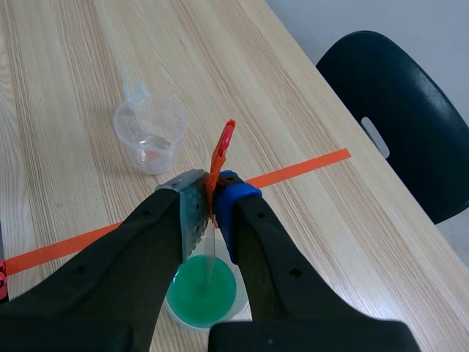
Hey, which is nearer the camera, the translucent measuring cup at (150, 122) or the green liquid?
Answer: the green liquid
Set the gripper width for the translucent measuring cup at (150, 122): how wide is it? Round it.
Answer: approx. 9 cm
